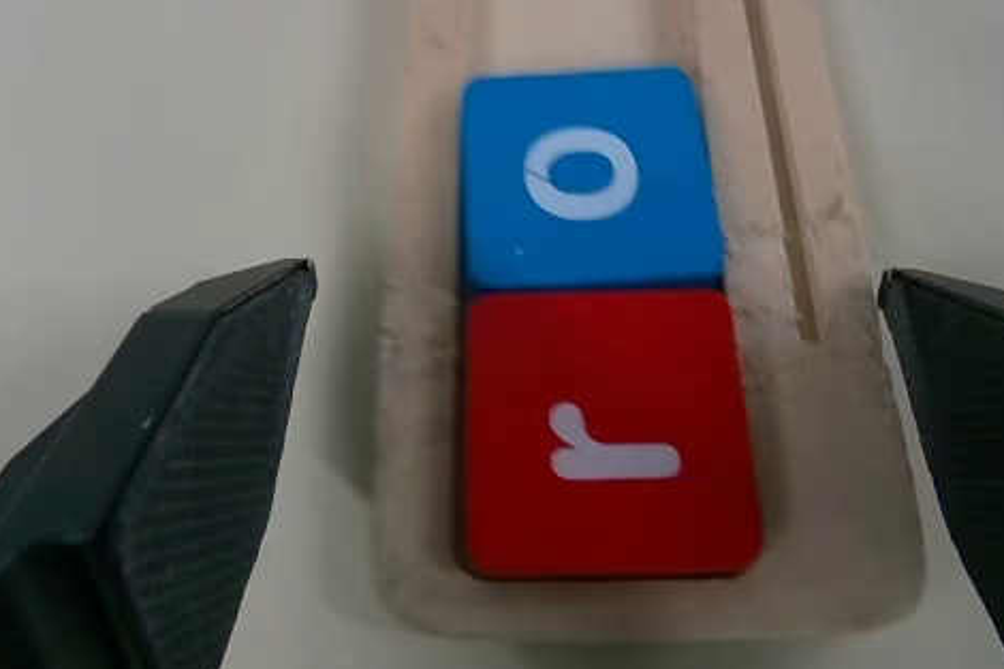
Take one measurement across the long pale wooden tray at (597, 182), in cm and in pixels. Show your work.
True size ≈ 6.0 cm
Edges: (396, 182), (853, 182)
Size in the image = 853 - 396 = 457 px
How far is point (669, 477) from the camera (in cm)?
8.8
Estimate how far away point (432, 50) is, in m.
0.122
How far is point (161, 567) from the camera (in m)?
0.062
